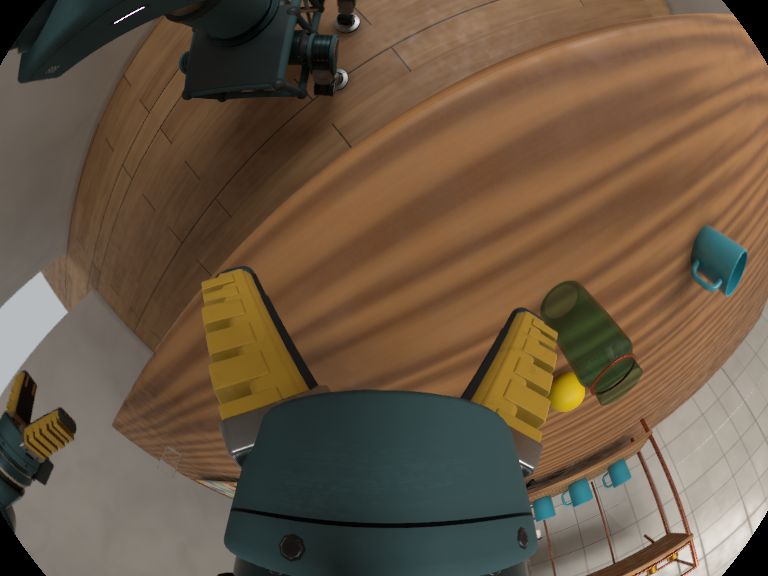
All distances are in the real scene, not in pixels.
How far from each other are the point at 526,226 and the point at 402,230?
0.404 ft

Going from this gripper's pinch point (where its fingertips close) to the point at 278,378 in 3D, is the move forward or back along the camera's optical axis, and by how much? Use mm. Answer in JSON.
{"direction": "back", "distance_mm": 57}

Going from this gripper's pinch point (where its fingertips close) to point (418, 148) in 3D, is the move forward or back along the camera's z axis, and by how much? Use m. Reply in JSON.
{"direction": "forward", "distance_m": 0.081}

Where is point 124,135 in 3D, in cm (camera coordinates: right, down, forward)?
(-140.7, -82.7, 78.1)

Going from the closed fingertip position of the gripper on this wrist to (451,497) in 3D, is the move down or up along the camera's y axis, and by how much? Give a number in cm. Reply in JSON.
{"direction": "down", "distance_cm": 1.7}

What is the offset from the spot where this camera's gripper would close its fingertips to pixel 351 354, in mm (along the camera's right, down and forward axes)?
(-41, 70, 207)

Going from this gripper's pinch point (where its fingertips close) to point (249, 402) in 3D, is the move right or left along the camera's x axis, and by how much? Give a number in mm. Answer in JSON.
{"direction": "left", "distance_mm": 31}

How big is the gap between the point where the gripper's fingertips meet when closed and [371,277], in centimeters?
15.0

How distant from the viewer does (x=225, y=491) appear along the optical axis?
35.01 inches

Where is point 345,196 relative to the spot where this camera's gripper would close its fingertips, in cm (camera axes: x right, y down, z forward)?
(-3.4, -9.2, 10.4)

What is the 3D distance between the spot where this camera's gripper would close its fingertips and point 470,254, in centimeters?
16.3

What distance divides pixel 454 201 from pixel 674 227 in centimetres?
35.4

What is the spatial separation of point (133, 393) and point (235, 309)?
31.54 inches

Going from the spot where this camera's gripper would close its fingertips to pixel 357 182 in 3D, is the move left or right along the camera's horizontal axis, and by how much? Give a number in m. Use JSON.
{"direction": "left", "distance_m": 0.023}

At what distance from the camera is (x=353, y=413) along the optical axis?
0.133 ft

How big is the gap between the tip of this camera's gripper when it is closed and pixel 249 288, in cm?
5.8

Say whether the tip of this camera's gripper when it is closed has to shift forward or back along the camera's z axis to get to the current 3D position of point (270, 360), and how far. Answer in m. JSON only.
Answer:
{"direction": "back", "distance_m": 0.052}

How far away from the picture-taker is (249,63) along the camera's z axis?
1.277ft

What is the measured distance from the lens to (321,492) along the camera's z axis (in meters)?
0.029

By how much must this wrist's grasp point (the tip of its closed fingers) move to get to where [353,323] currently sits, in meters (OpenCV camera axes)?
(-0.034, 0.027, 0.180)
